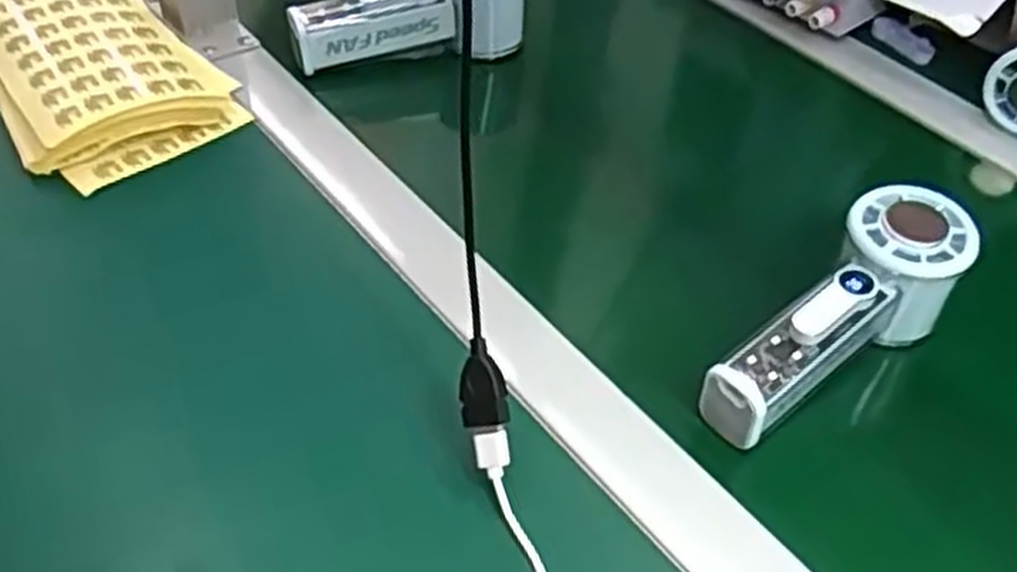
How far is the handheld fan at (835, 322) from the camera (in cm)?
44.1
